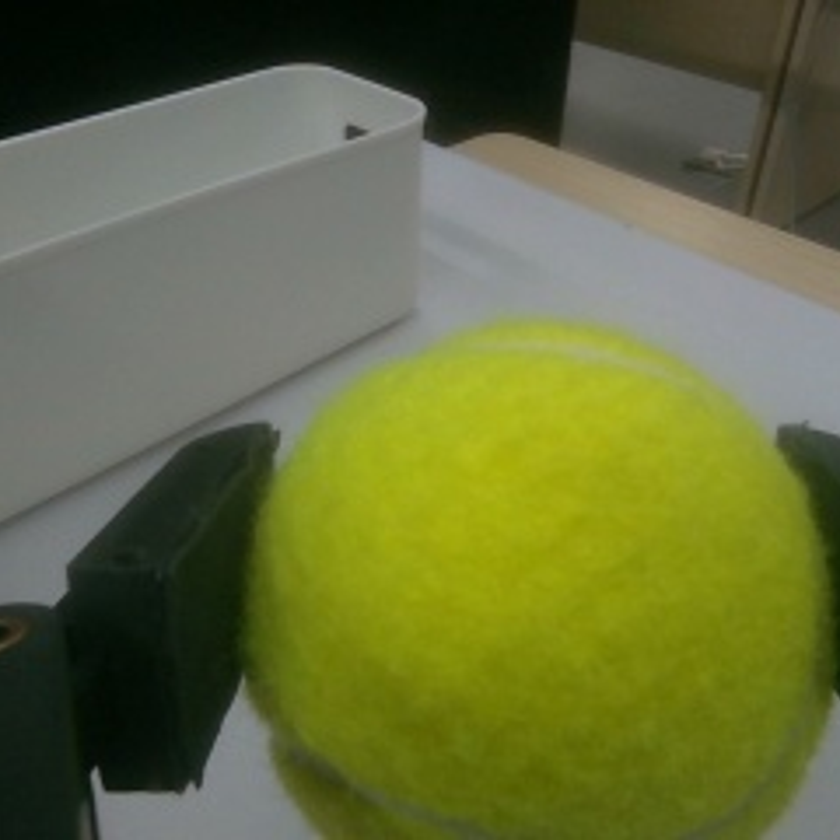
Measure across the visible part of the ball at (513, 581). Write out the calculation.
Physical size: about 6.1 cm
Endpoints: (250, 581), (827, 581)
Size in pixels = 827 - 250 = 577 px
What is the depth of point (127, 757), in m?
0.068
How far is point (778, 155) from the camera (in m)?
1.600
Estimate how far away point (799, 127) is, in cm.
158.9
